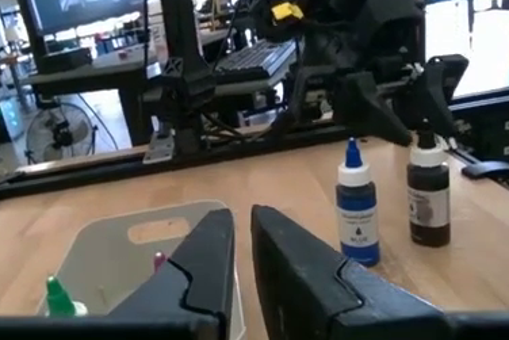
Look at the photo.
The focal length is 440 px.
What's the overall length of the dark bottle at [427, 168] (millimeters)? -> Roughly 113 mm at its longest.
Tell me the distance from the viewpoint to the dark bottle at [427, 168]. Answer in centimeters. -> It's 39.1 cm away.
